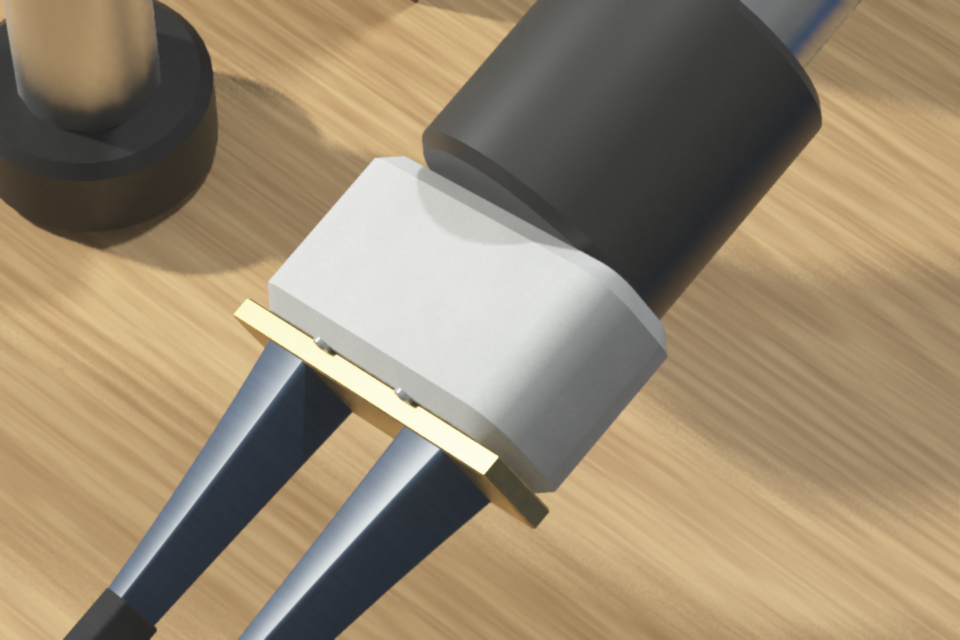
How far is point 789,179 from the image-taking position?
117.0 centimetres

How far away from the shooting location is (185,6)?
1212 millimetres

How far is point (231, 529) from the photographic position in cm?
84.5

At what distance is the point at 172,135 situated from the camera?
3.731 ft

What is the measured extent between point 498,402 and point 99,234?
390mm

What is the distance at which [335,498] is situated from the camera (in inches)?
43.30

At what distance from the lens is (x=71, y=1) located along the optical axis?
42.68 inches

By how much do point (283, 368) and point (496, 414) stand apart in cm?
7.3

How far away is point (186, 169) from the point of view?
45.31 inches

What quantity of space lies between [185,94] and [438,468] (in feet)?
1.218

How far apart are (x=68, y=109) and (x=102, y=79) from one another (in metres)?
0.018

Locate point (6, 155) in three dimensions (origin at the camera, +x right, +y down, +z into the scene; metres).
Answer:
(-0.150, -0.052, 1.135)

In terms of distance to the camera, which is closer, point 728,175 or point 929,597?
point 728,175

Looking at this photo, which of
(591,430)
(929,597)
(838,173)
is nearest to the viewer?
(591,430)

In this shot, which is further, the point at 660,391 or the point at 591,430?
the point at 660,391

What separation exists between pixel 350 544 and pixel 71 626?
0.293m

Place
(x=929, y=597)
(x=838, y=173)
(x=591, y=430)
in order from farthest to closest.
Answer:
1. (x=838, y=173)
2. (x=929, y=597)
3. (x=591, y=430)

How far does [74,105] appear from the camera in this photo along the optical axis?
3.695 ft

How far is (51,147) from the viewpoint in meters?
1.133

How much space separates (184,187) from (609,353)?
15.01 inches

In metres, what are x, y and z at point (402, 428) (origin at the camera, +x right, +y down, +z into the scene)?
(-0.018, 0.024, 0.810)

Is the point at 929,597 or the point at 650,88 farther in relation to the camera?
the point at 929,597

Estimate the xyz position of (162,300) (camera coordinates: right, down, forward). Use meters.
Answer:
(-0.101, -0.006, 1.142)
